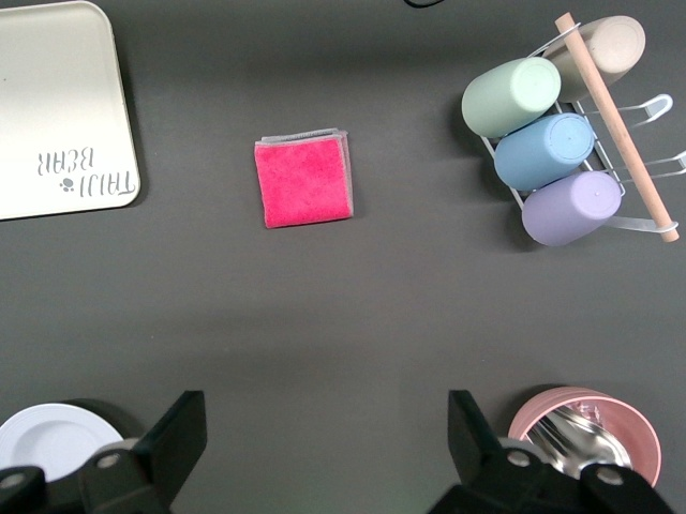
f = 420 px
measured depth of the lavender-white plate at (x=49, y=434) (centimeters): 64
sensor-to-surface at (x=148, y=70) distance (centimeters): 55
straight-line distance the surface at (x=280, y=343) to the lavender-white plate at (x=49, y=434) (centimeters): 39
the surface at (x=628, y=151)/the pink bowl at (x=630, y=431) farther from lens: pink bowl at (x=630, y=431)
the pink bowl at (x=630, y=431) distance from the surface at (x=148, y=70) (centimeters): 82
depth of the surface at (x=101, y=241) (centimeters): 60
